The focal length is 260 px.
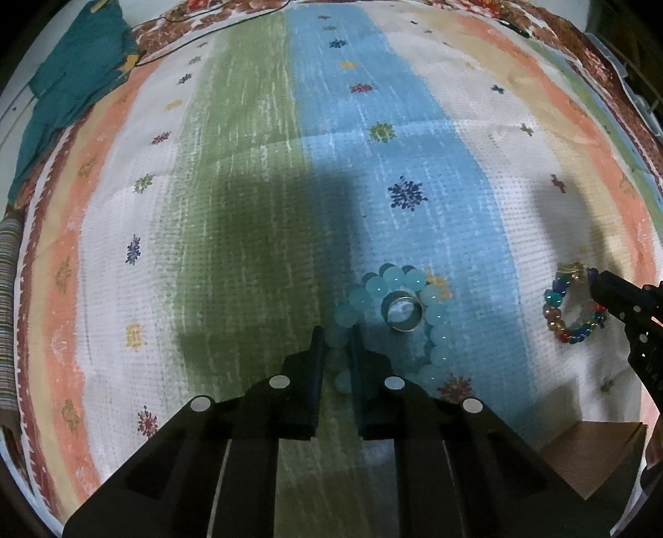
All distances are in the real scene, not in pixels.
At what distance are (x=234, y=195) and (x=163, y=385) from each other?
4.98 inches

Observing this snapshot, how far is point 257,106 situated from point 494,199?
0.197 m

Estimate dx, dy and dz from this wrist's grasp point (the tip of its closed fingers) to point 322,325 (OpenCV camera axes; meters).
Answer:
(-0.007, -0.009, -0.005)

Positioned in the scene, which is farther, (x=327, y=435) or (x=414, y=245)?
(x=414, y=245)

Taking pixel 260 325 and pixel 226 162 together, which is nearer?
pixel 260 325

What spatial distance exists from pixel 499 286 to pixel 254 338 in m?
0.141

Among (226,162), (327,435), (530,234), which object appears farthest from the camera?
(226,162)

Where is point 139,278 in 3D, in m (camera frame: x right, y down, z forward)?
(-0.130, 0.004, 0.133)

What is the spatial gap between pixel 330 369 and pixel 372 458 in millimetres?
54

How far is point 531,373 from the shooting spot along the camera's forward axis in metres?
0.113

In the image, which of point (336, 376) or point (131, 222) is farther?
point (131, 222)

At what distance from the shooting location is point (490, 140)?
0.153 metres

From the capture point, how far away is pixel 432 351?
0.398ft

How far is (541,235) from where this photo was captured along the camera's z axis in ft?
0.435

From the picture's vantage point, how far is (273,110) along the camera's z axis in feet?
0.564

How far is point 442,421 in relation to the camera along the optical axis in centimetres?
6.1

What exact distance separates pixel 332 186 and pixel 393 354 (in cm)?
10.2

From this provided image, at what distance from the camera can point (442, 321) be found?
0.125m

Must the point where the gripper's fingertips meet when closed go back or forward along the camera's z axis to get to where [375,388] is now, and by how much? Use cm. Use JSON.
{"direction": "back", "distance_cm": 5.4}

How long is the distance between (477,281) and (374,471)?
4.68 inches

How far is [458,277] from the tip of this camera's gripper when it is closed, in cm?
7.6

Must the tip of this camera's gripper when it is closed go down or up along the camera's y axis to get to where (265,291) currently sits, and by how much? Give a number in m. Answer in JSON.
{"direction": "up", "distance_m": 0.025}

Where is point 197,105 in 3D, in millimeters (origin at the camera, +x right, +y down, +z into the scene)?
(-136, -164, 182)

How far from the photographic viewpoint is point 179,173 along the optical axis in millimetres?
156

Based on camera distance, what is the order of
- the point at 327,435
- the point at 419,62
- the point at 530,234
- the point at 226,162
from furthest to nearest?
the point at 419,62 → the point at 226,162 → the point at 530,234 → the point at 327,435

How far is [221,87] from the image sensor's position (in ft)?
0.615

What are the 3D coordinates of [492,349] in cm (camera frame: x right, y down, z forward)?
(8.8, 4.3, 12.0)
